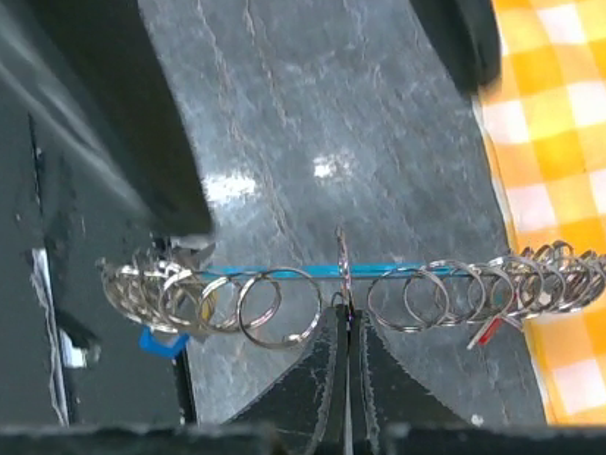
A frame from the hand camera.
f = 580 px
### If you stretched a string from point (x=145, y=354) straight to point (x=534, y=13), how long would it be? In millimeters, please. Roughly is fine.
292 millimetres

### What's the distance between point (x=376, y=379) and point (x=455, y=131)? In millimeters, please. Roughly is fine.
254 millimetres

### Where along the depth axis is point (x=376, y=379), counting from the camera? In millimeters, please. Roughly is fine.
96 millimetres

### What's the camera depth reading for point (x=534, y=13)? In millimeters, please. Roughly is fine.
324 millimetres

